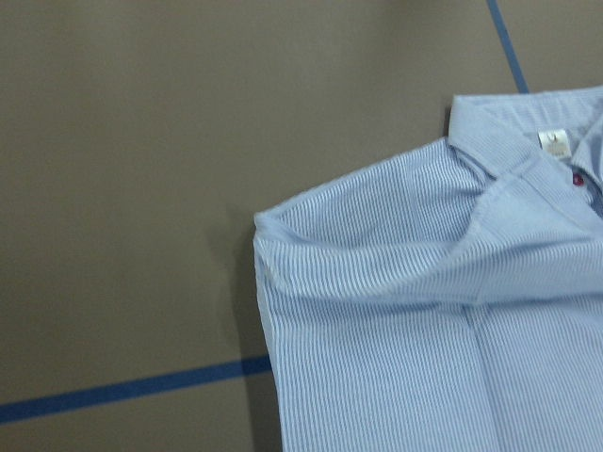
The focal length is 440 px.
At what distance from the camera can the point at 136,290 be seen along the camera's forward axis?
257 mm

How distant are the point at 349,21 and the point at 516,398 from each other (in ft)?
0.966

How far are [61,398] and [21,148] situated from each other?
5.93 inches

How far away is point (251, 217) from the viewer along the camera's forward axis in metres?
0.283

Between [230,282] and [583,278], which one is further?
[583,278]

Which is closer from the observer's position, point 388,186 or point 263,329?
point 263,329

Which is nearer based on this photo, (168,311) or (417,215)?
(168,311)

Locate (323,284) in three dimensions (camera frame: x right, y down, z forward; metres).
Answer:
(0.013, 0.033, 0.254)

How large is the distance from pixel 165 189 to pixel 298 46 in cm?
14.9

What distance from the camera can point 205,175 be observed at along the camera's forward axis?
0.285 m

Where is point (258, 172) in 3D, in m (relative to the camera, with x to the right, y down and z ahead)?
(-0.029, -0.037, 0.293)

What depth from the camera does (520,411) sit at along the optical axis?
0.264m

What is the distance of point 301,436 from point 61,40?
0.293 meters

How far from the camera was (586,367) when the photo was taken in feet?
0.924

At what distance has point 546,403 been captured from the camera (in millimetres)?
269

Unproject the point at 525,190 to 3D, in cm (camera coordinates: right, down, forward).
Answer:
(16.1, -2.7, 31.6)

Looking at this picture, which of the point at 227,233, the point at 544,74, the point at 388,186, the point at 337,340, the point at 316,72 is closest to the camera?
the point at 337,340

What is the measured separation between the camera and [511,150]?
1.069 ft

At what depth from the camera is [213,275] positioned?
268 mm

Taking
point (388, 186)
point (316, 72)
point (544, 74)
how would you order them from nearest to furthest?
point (388, 186)
point (316, 72)
point (544, 74)

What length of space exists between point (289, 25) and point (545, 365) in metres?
0.296

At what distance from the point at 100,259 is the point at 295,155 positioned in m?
0.140

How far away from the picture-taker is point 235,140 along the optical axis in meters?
0.297
